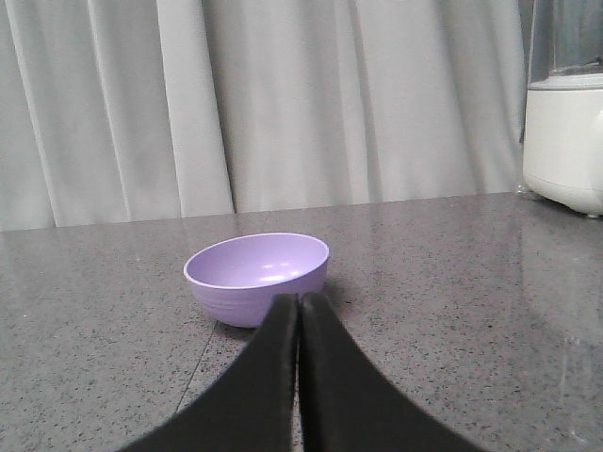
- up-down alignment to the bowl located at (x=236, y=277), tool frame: down: 16.3 cm
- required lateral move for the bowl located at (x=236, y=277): left
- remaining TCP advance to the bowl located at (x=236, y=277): 31.9 cm
